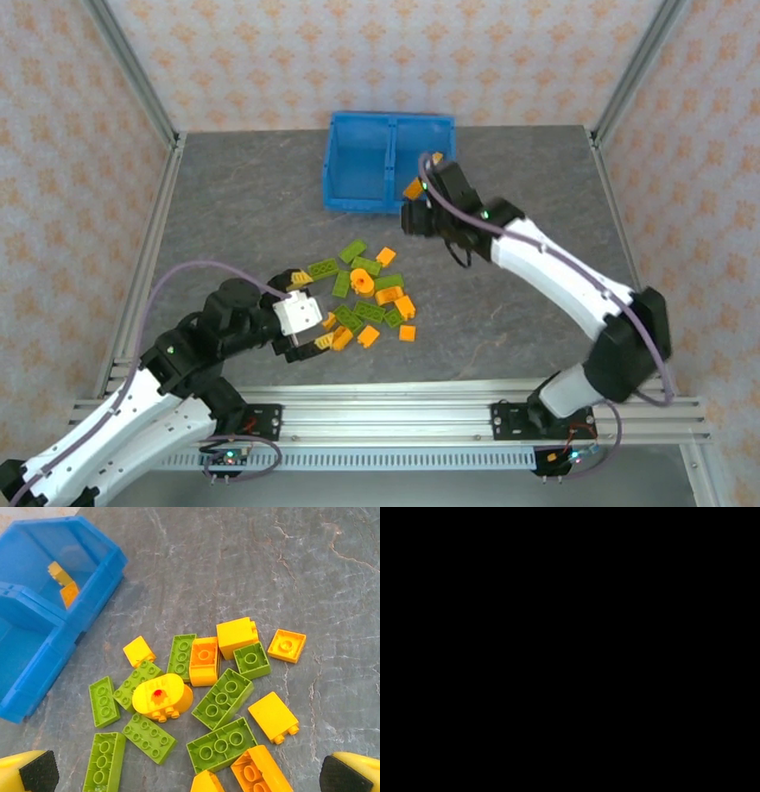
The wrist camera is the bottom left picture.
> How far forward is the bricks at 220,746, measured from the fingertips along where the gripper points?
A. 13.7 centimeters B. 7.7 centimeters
A
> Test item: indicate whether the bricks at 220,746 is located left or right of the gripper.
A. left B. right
B
